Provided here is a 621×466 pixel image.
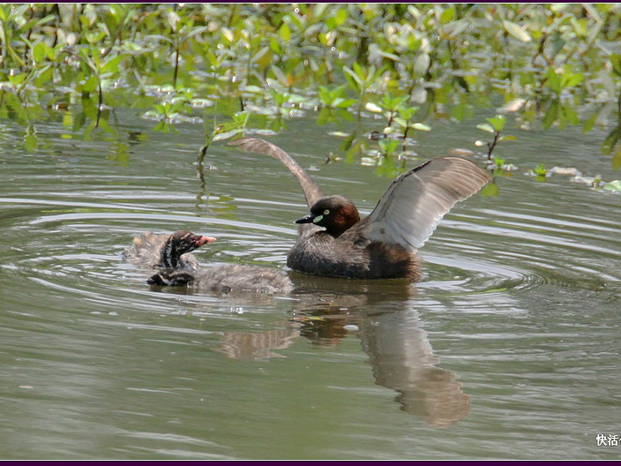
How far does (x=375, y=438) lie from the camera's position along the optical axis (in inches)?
176

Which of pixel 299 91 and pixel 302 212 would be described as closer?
pixel 302 212

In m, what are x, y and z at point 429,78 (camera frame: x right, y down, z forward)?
(1.70, -2.21, 15.39)

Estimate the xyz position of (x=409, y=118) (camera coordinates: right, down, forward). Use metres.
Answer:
(1.06, -1.22, 11.43)

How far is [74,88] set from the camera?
13562 millimetres

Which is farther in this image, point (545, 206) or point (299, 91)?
point (299, 91)

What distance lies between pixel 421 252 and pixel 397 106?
3459 millimetres

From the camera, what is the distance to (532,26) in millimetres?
15750

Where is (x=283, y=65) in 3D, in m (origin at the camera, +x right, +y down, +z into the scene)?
(-0.38, -2.39, 15.34)

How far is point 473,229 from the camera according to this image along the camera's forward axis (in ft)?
29.1

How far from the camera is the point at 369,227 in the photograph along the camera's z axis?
7925mm

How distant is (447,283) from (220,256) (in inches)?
69.1

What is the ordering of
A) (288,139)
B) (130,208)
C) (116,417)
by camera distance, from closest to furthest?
(116,417) → (130,208) → (288,139)

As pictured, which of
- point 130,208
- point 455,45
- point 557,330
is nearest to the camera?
point 557,330

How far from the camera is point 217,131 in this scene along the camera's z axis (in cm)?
1030

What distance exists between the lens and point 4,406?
182 inches

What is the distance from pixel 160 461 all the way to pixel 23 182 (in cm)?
565

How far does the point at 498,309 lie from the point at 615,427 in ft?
6.55

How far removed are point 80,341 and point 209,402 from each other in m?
1.12

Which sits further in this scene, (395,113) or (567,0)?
(567,0)

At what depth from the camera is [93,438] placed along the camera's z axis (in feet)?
14.3

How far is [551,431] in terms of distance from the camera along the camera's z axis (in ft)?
15.3

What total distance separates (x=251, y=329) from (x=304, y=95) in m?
8.06
